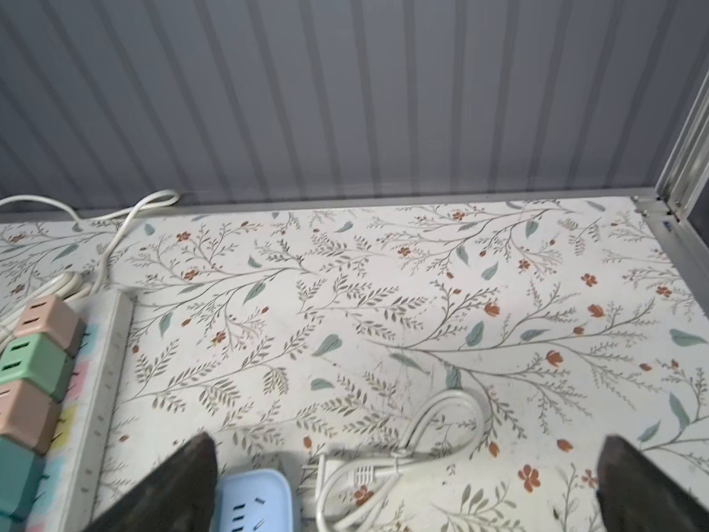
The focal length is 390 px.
In the pointing direction, the distance still to close between the jaws and the white power strip located at <59, 515> is 10.0 centimeters.
Aligning the claw with the white power strip located at <59, 515> in the end effector's frame takes 24.3 centimeters left and 19.9 centimeters down.
